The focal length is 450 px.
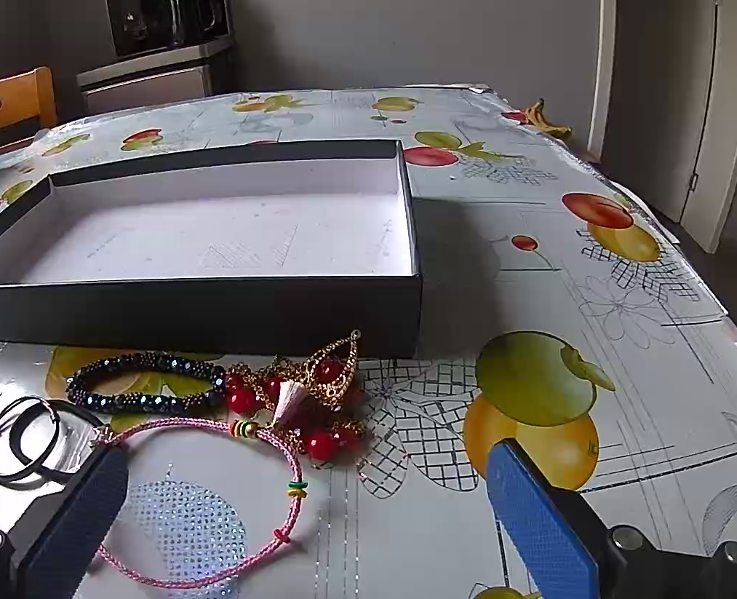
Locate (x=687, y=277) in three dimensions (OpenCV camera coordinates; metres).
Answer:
(0.214, -0.017, 0.243)

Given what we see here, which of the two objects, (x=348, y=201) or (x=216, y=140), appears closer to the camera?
(x=348, y=201)

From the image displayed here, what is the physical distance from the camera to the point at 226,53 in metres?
1.194

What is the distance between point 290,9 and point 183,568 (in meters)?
1.498

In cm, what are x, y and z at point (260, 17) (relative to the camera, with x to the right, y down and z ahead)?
(-31.2, -91.8, 121.0)

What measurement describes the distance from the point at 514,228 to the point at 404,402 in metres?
0.161

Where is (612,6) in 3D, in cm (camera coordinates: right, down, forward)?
(90.3, -102.6, 115.9)

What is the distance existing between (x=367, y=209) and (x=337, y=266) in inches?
2.74

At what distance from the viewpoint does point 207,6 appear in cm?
110.5

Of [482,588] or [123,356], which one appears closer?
[482,588]

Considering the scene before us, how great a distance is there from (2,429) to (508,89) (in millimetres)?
1607

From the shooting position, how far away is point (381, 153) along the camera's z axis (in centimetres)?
30.0

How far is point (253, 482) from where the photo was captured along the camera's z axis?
14.1 centimetres

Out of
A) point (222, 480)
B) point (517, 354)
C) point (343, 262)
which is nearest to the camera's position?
point (222, 480)

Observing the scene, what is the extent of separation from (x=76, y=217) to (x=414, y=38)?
51.41 inches

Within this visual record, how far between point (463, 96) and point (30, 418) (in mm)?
643

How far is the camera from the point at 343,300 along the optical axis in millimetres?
169

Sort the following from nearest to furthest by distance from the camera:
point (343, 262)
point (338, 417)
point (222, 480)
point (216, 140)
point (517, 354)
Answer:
1. point (222, 480)
2. point (338, 417)
3. point (517, 354)
4. point (343, 262)
5. point (216, 140)

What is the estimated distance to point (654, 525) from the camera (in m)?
0.121

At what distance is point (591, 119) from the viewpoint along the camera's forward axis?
1436 millimetres

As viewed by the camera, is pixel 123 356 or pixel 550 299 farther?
pixel 550 299

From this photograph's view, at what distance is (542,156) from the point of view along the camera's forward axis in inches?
15.91

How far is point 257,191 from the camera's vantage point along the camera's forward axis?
0.315 m
